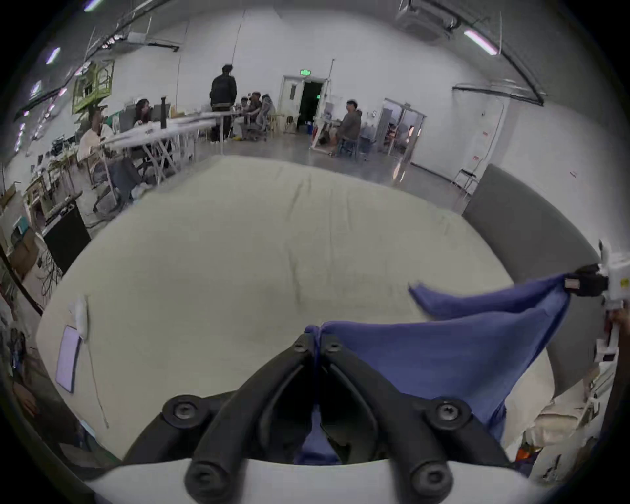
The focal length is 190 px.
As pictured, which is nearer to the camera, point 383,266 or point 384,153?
point 383,266

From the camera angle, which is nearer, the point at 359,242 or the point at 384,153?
the point at 359,242

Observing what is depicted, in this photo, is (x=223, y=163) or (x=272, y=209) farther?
(x=223, y=163)

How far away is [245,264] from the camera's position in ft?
1.455

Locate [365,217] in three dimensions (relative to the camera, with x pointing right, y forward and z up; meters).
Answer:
(0.205, 0.745, 0.144)

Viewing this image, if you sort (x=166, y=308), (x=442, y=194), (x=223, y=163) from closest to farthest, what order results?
(x=166, y=308), (x=223, y=163), (x=442, y=194)

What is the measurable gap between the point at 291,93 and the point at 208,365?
7.246 m

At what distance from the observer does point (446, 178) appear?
20.584 feet

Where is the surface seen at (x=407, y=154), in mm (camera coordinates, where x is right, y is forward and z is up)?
(3467, 5897, 3700)

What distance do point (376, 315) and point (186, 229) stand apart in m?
0.588

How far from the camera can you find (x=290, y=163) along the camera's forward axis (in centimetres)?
111.0

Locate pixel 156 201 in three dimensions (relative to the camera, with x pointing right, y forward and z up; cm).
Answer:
(-65.7, 56.9, 21.0)

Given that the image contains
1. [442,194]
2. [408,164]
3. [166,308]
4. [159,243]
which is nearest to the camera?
[166,308]

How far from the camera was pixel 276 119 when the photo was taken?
15.190ft

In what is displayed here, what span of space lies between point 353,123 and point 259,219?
12.426 feet

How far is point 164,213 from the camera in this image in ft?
1.725

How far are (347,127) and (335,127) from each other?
294 mm

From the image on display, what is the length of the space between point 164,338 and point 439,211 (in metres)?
1.493

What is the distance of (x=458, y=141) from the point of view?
5110mm

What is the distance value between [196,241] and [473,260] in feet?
3.770

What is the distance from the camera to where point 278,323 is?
349 mm

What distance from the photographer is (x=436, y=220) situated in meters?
0.948

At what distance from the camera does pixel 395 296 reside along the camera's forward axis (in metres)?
0.459
